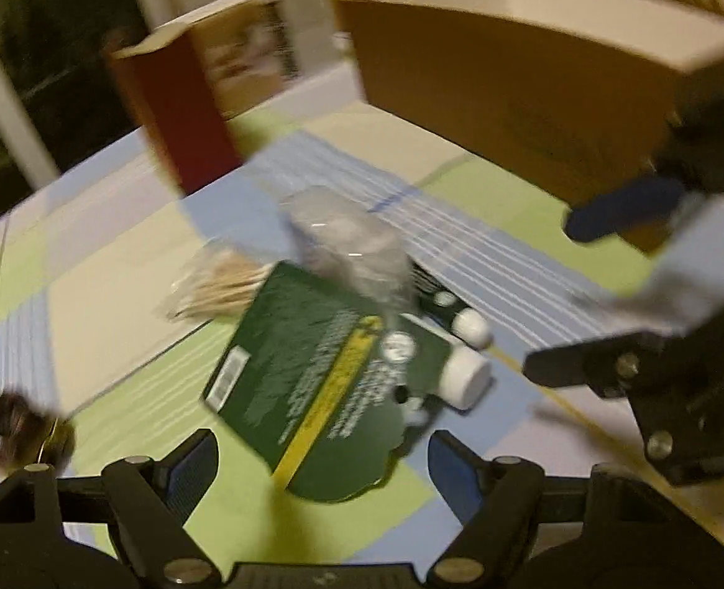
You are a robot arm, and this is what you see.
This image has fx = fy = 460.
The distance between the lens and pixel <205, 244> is 338 millimetres.
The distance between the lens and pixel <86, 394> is 253 millimetres.
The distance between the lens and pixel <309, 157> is 398 millimetres.
